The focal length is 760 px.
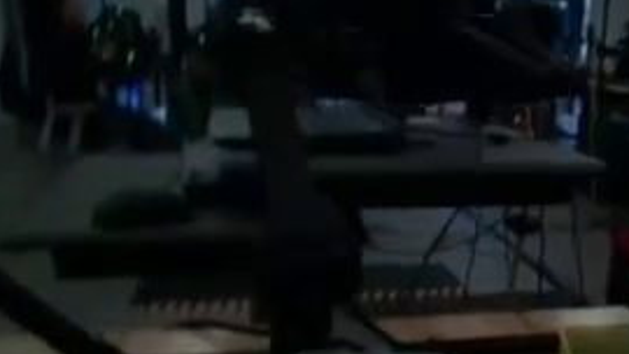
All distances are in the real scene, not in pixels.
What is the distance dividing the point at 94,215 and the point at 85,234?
5.8 centimetres

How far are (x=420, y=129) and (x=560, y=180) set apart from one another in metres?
0.289

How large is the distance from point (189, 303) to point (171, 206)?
139 millimetres

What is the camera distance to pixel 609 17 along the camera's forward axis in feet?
16.249

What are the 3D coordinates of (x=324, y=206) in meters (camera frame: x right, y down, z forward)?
(0.011, 0.025, 0.648)

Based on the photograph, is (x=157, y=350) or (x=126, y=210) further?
(x=126, y=210)

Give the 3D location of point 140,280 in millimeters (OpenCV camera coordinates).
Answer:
(-205, 127, 949)

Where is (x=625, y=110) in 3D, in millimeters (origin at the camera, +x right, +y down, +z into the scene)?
(1885, -415, 4430)

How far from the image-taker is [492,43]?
1.215 feet

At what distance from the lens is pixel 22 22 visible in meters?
5.380

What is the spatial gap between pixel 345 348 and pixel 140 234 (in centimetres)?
37.8

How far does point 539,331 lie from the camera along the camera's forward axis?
2.540 ft

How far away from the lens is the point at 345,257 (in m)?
0.628

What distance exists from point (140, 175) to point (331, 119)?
0.309 m

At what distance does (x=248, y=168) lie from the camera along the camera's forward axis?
3.409 feet

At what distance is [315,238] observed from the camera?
61.9cm

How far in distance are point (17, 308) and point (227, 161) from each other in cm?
48.1

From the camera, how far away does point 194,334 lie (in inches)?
30.84

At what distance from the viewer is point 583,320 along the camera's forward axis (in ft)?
2.667
